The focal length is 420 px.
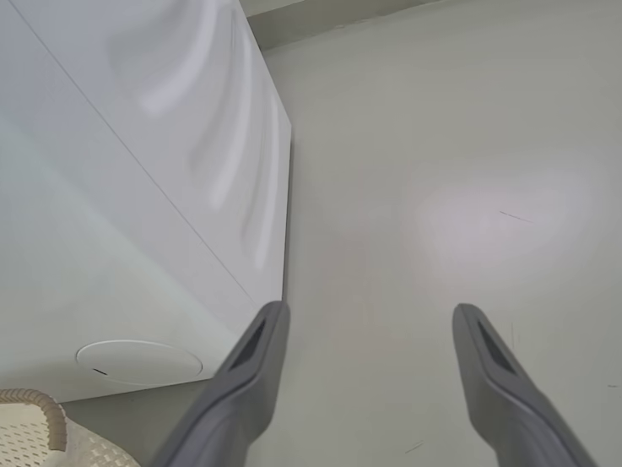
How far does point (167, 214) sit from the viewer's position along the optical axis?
0.287 m

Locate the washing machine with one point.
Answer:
[28, 154]

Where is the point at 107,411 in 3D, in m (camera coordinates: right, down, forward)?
(-0.211, 0.186, 0.447)

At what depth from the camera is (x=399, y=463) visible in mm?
326

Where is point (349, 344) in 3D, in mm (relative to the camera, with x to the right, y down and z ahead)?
(39, 111, 411)

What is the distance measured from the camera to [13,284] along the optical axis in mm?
285

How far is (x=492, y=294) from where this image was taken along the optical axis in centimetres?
39.1

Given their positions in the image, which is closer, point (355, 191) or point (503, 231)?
point (503, 231)

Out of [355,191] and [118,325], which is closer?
[118,325]

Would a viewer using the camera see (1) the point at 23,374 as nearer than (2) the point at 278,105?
Yes

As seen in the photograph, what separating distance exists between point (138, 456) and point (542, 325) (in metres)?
0.397

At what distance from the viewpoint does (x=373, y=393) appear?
370 mm

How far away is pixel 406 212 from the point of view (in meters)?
0.498

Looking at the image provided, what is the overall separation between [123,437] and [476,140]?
0.533 meters

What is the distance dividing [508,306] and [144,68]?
0.359 m

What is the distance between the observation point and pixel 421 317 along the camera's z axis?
0.402 meters

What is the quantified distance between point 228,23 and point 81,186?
0.329 metres

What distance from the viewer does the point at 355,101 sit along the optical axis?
69.2cm
